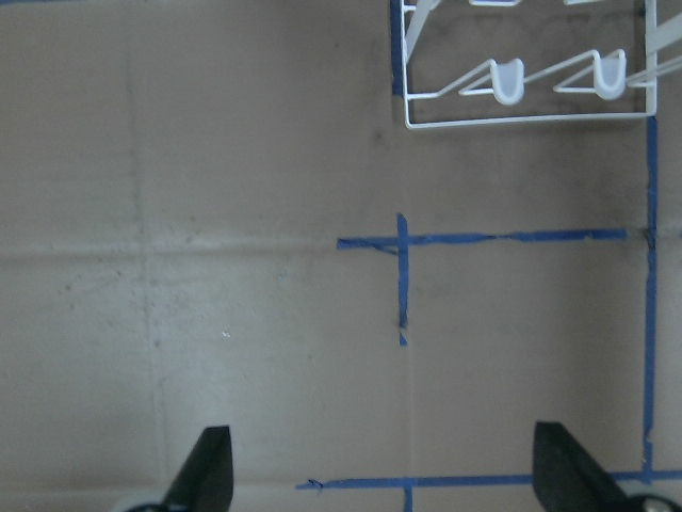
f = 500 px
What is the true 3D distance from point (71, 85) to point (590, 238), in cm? 51.3 centimeters.
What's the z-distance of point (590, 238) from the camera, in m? 0.473 meters.
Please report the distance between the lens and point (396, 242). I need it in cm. 47.6 centimeters.
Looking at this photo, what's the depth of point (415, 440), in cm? 49.4 centimeters.
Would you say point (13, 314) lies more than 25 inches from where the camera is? No.
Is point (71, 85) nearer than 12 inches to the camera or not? No.
